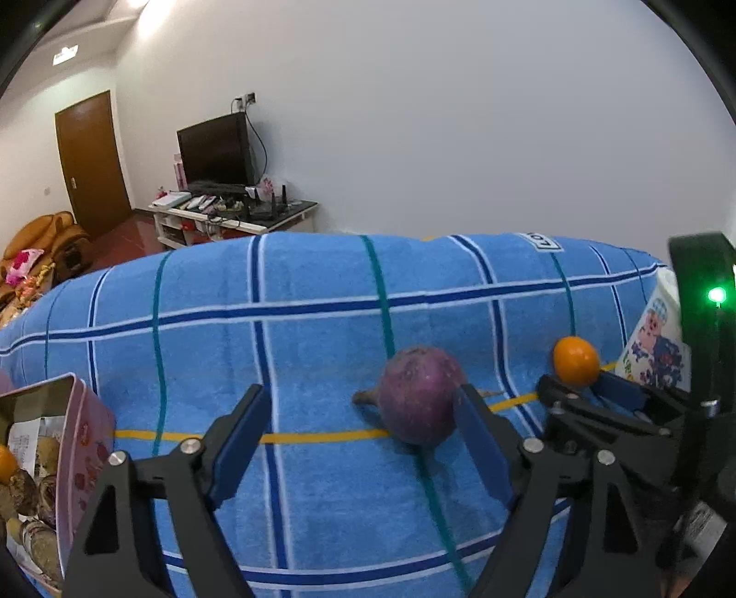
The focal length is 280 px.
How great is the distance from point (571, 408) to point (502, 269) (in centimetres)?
10.9

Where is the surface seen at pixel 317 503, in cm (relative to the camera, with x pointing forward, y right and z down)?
(11.7, -2.2, 9.5)

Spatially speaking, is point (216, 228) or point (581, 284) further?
point (216, 228)

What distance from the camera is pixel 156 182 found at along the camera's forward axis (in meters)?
2.172

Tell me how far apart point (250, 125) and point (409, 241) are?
5.181 feet

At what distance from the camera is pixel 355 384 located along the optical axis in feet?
0.553

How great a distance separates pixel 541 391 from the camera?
0.513ft

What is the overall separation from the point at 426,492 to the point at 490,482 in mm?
66

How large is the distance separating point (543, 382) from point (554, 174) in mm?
983

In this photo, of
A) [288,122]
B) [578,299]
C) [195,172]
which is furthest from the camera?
[195,172]

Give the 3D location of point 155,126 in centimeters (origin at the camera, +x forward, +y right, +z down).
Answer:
(167.3, -195.5, -179.7)

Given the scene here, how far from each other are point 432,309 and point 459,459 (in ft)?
0.304

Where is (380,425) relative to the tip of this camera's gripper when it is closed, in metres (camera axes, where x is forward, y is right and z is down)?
(0.024, 0.012, 0.029)

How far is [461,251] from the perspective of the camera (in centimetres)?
19.0

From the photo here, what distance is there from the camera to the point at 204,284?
6.59 inches

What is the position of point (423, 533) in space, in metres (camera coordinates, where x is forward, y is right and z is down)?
(0.104, 0.031, 0.107)

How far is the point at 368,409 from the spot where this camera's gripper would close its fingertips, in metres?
0.037

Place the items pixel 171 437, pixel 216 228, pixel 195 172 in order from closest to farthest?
1. pixel 171 437
2. pixel 216 228
3. pixel 195 172

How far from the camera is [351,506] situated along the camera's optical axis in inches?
4.61

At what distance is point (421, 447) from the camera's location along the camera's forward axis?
0.469 feet

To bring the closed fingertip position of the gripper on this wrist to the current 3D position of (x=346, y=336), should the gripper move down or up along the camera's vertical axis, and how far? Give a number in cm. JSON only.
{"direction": "up", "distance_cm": 2.2}

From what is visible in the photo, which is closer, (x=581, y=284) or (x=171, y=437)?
(x=171, y=437)

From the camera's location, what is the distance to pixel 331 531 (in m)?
0.106

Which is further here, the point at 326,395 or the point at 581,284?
the point at 581,284

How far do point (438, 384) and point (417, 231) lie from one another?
1.166 meters

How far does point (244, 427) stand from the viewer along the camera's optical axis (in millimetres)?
84

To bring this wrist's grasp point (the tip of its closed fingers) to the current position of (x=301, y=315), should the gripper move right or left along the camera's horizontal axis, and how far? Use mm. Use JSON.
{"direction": "left", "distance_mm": 36}
